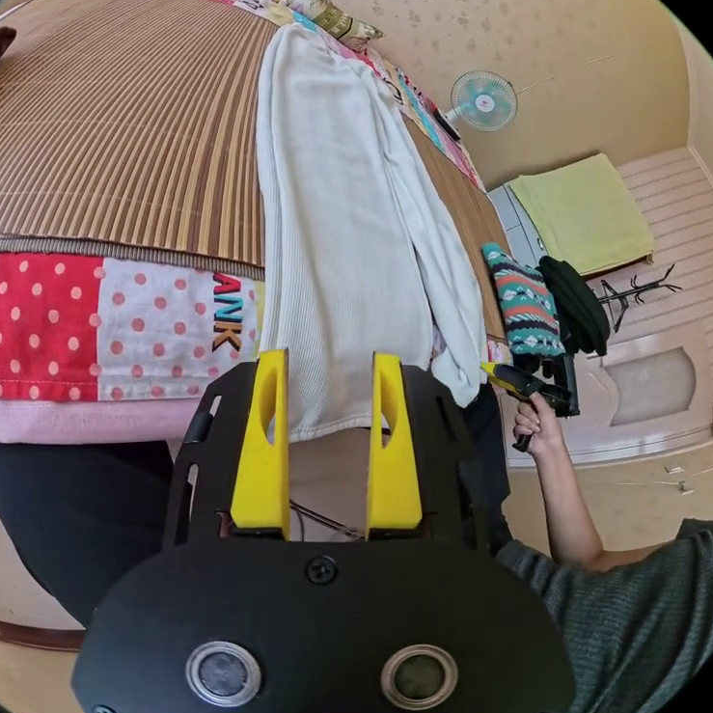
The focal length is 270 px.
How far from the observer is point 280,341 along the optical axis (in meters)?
0.281

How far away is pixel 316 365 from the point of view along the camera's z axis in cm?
31.0

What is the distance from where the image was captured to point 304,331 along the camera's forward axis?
29.5cm

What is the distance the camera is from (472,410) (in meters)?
0.699

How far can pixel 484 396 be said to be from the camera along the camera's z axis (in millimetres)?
740

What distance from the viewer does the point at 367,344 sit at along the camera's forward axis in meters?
0.363

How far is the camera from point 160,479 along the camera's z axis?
0.696 feet
